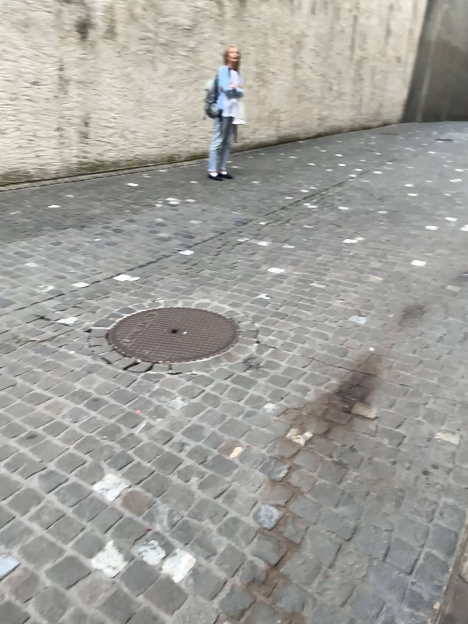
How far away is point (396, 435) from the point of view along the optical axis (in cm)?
222

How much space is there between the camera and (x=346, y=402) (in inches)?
95.8

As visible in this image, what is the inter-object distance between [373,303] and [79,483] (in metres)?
2.24

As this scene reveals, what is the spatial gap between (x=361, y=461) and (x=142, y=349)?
1.27 m

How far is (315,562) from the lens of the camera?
1674 mm

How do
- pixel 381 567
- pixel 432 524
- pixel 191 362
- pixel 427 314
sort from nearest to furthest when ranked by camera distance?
pixel 381 567
pixel 432 524
pixel 191 362
pixel 427 314

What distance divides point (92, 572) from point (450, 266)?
353 centimetres

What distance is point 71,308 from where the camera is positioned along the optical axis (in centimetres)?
326

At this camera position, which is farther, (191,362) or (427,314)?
(427,314)

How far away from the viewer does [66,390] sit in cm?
242

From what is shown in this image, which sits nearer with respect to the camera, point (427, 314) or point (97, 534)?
point (97, 534)

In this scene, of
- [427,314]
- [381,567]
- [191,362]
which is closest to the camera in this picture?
[381,567]

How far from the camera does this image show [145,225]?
494 centimetres

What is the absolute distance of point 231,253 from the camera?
438 centimetres

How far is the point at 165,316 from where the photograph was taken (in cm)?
319

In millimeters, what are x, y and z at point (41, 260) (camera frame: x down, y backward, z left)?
(-378, -3962, 1420)

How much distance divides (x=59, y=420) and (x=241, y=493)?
82 cm

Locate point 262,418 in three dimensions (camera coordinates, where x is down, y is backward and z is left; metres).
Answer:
(0.45, -2.31, -0.12)

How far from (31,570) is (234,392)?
117 centimetres

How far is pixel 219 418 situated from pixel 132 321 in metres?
1.03

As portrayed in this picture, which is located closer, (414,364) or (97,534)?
(97,534)

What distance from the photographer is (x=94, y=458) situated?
2.00 metres

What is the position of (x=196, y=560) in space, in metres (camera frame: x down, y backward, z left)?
(0.75, -1.63, 0.11)
